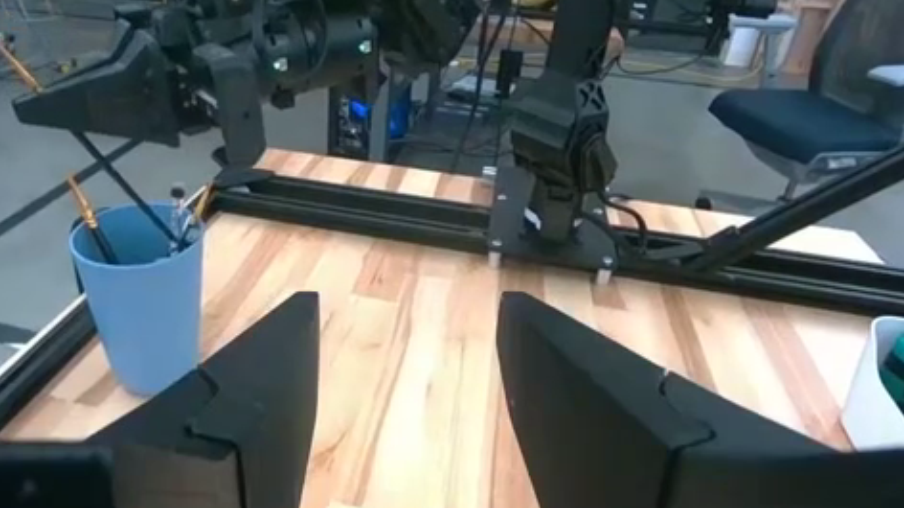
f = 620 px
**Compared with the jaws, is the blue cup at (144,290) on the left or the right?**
left

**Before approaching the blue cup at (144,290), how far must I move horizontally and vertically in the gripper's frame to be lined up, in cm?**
left by 14.9, down by 12.3

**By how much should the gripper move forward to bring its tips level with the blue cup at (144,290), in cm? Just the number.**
25.2

